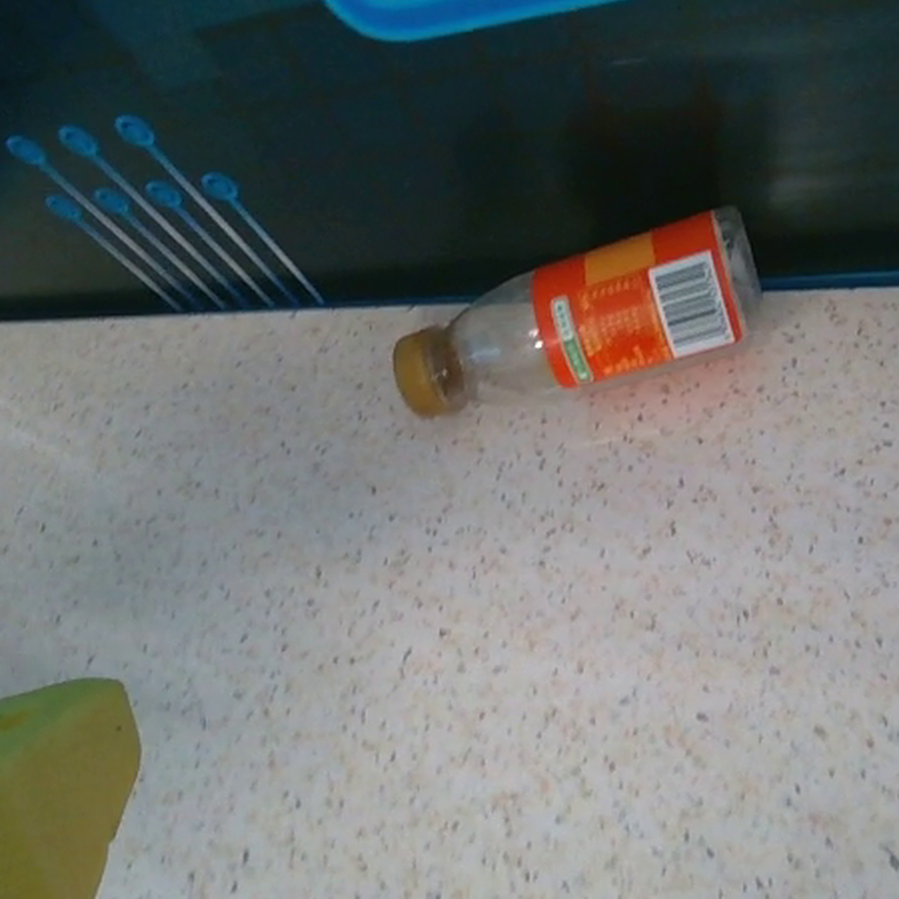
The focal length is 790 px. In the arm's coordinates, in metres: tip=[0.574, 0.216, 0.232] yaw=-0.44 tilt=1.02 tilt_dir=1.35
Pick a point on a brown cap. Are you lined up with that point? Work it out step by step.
Brown cap: at (430, 372)
Going straight down, the gripper lands at: (720, 817)
Gap right in the image ≈ -0.096 m
Gap up in the image ≈ 0.175 m
Image right, in the arm's axes = (cos(yaw), sin(yaw)) = (cos(-0.44), sin(-0.44)) = (0.905, -0.426)
Image up, in the arm's axes = (-sin(yaw), cos(yaw)) = (0.426, 0.905)
Move = gap right * image right + gap up * image up = -0.096 * (0.905, -0.426) + 0.175 * (0.426, 0.905) = (-0.012, 0.199) m
Target = tip + move = (0.574, 0.216) + (-0.012, 0.199) = (0.562, 0.415) m
Length of the move = sqrt((-0.012)^2 + 0.199^2) = 0.199 m
Lined up (within 0.02 m)? 0.199 >= 0.02, so no
